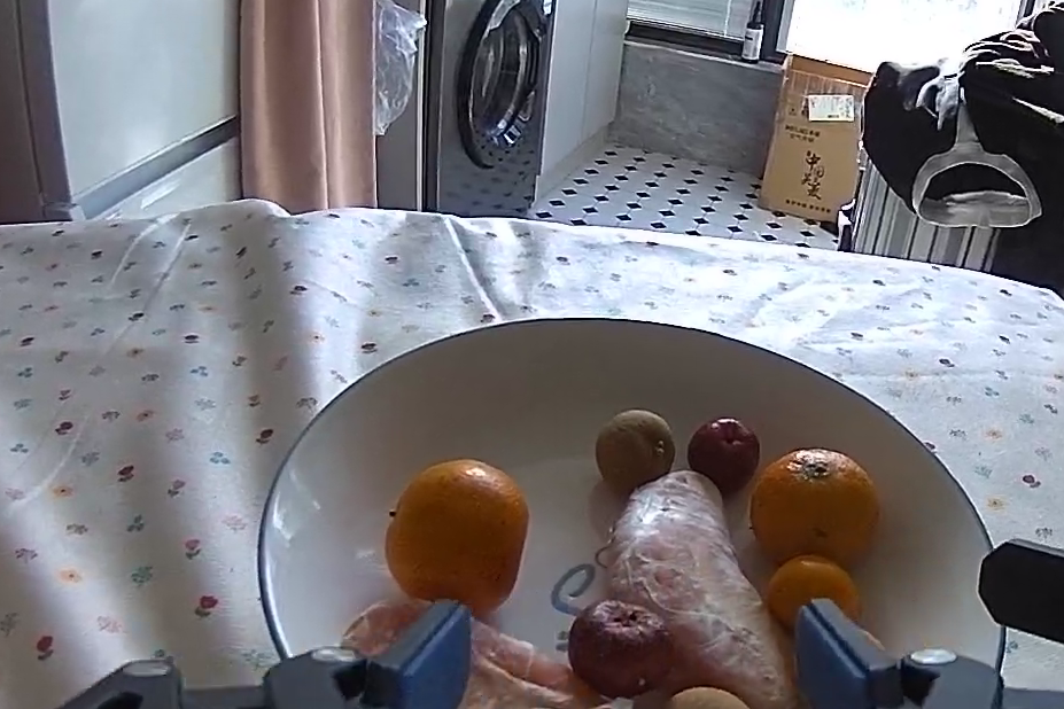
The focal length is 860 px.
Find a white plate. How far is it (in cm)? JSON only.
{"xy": [521, 397], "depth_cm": 29.2}
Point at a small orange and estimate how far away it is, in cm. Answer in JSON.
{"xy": [458, 527], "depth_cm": 21.9}
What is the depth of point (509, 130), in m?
1.92
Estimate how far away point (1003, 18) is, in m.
2.32
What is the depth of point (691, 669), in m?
0.21
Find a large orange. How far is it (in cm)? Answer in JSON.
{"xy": [815, 500], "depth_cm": 25.2}
